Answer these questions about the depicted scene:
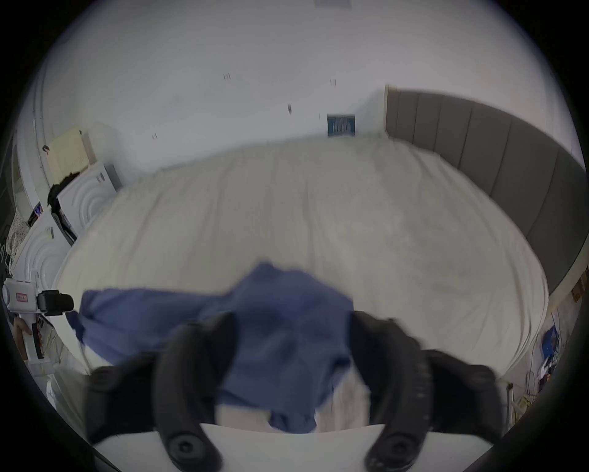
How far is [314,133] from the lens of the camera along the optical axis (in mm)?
965

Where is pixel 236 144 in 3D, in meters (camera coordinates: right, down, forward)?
(-0.374, -0.596, 0.988)

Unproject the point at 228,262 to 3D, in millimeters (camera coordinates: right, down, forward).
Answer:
(-115, 45, 284)

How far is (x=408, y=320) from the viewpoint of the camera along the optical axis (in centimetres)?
18.2

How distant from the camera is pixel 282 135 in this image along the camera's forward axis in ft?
3.178

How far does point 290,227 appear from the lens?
1.088 ft

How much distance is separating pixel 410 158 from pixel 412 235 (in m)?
0.422

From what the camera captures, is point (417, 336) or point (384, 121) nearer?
point (417, 336)

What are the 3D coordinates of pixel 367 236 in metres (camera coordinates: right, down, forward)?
(0.130, 0.000, 0.295)

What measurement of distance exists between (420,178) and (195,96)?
125.2 centimetres

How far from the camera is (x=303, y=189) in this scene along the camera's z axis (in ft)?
1.395

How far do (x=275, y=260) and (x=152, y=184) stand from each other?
3.086 ft

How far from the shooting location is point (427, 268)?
22.9cm

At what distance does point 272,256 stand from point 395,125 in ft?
3.113

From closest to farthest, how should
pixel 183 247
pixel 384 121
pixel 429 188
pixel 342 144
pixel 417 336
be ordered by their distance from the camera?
pixel 417 336 < pixel 183 247 < pixel 429 188 < pixel 342 144 < pixel 384 121

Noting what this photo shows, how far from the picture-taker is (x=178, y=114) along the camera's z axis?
788 millimetres

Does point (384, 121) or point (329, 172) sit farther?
point (384, 121)

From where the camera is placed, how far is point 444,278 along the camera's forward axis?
20.8cm

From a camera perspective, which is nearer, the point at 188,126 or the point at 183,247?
the point at 183,247

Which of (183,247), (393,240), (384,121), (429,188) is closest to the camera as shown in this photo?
(393,240)

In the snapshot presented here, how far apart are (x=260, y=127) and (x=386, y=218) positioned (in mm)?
968

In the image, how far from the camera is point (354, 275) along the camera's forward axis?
9.74 inches

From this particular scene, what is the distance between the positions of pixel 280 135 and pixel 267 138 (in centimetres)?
8.0
